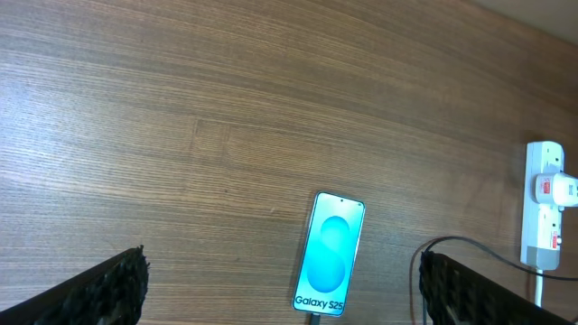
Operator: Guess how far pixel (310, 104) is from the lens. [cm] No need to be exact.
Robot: 38 cm
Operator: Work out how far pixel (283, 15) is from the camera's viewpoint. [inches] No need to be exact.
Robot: 15 in
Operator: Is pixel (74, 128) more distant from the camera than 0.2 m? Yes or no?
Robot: yes
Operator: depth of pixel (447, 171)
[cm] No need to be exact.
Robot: 44 cm
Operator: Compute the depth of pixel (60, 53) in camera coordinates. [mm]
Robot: 302 mm
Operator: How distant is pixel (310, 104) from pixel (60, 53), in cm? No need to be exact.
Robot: 28 cm
